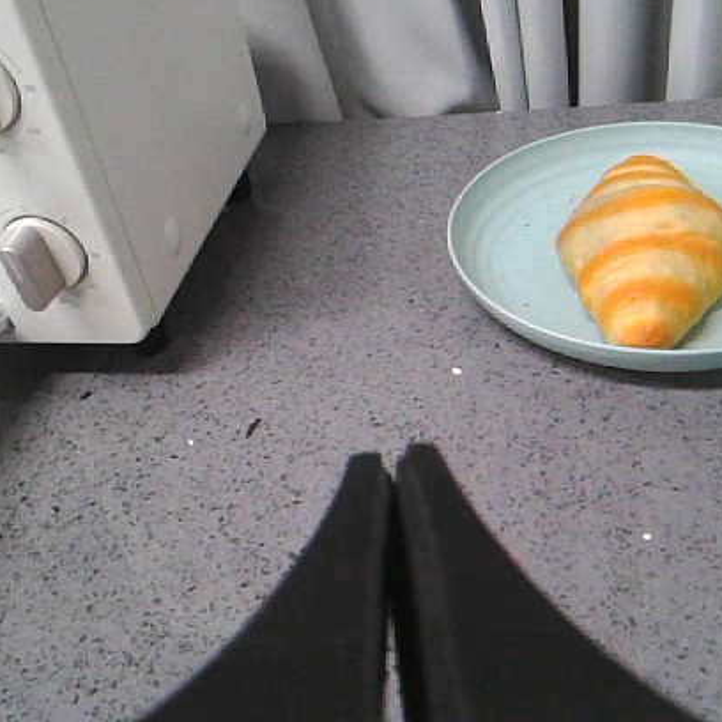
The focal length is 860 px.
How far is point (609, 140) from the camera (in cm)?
51.5
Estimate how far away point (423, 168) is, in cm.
55.2
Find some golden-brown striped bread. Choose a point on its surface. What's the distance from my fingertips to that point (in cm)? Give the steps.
Where the fingertips would meet: pixel (403, 514), depth ≈ 11.7 cm
Golden-brown striped bread: pixel (652, 248), depth ≈ 37.8 cm
Forward = object depth - fingertip depth = 37.8 - 11.7 = 26.1 cm
Right of the fingertips ≈ 11.0 cm
Down from the fingertips ≈ -4.5 cm
Straight-line distance = √(forward² + right² + down²) = √(26.1² + 11.0² + (-4.5)²) = 28.7 cm
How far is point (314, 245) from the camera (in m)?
0.496
